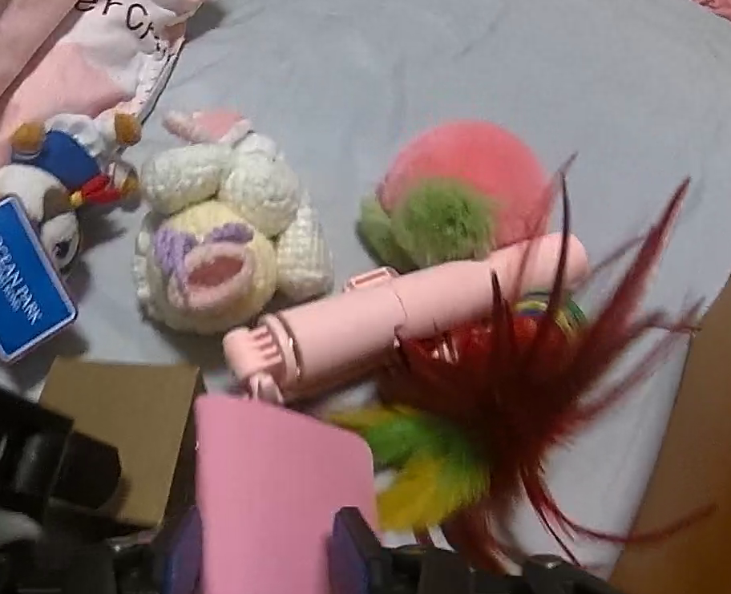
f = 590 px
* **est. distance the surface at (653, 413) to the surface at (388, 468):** 13.6 cm.
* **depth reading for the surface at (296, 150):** 36.3 cm.
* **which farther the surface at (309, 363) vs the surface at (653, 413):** The surface at (653, 413).
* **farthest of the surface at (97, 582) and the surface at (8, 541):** The surface at (8, 541).
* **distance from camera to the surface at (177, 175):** 22.3 cm.
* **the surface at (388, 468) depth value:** 22.8 cm.
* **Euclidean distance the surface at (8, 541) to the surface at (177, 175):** 15.9 cm.
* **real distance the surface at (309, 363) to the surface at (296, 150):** 18.5 cm.
